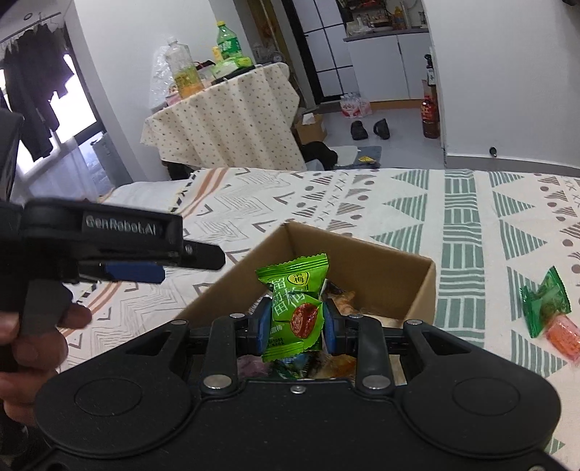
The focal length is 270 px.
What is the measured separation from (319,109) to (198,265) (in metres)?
3.106

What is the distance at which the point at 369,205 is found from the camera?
0.422 metres

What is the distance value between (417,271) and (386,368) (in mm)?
146

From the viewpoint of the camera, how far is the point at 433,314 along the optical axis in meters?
0.198

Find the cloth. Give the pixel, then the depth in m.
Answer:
[471,217], 0.327 m

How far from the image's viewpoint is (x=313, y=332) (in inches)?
4.84

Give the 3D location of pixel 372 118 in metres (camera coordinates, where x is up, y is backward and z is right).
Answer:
(1.048, -2.146, 0.651)

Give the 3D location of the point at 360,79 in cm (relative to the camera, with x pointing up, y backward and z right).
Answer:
(151.5, -222.8, 59.8)

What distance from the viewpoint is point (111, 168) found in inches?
73.38

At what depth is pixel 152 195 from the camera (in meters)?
0.828

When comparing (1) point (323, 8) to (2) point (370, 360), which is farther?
(1) point (323, 8)

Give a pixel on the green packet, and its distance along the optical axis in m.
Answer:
[294, 308], 0.128 m

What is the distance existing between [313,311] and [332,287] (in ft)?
0.421

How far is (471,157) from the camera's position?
1.152m

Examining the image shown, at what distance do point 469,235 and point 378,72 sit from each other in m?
2.415

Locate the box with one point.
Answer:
(398,275)

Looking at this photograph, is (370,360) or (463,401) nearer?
(463,401)

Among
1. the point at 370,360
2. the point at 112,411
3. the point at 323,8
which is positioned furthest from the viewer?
the point at 323,8

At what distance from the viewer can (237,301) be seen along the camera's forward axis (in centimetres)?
24.1

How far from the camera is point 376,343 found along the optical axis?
0.075m
